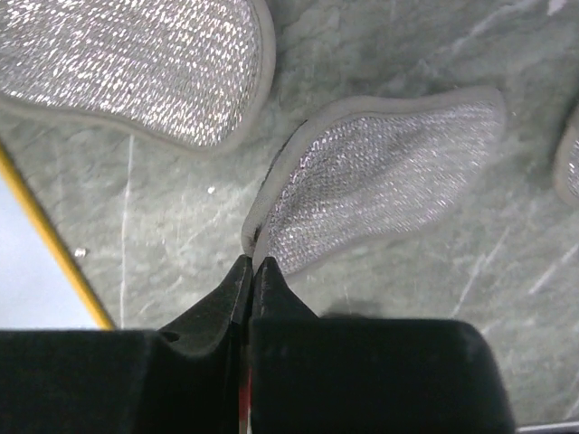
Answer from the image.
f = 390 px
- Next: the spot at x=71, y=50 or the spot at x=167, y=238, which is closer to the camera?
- the spot at x=71, y=50
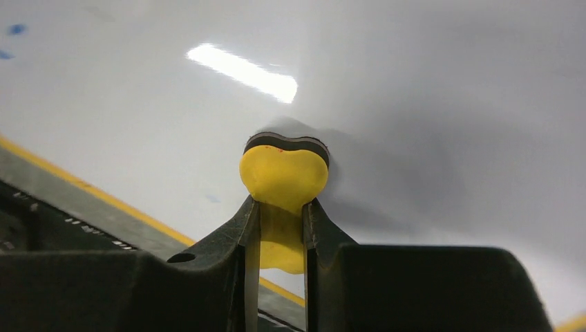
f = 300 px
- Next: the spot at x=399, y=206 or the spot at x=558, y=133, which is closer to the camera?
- the spot at x=558, y=133
